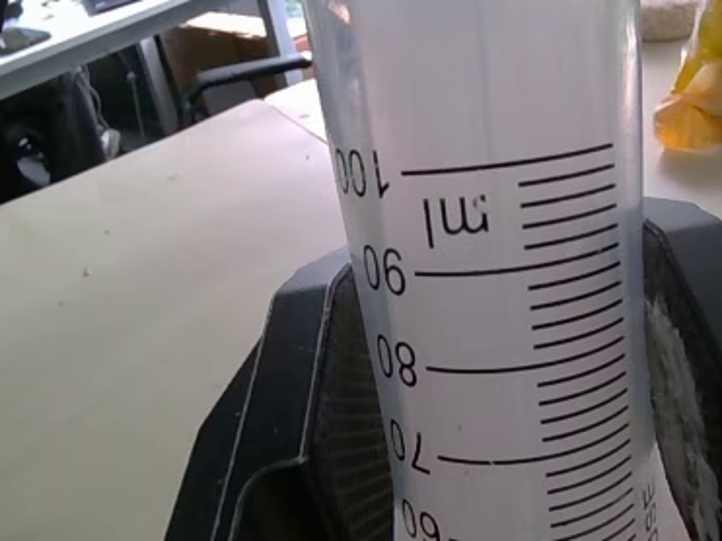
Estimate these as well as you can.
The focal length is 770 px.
Which is closer: the spot at (166,144), the spot at (505,216)? -> spot at (505,216)
What's the distance to the spot at (559,331) from the camera position? Measure in m. Just the number. -> 0.077
Report the depth value at the spot at (606,30). Measure in m. Just the number. -> 0.072
In this picture, how far from the camera is the spot at (331,370)? Measure in m. Just the number. -> 0.075
What's the distance from my viewpoint to the spot at (347,359)? Measure in m. Just the number. -> 0.082
What distance is there between the spot at (166,144) and the spot at (347,359)? Measure in m. Just the number. -> 0.466
How far back from the lens is the spot at (541,141)? Measure in m. Just the number. -> 0.072
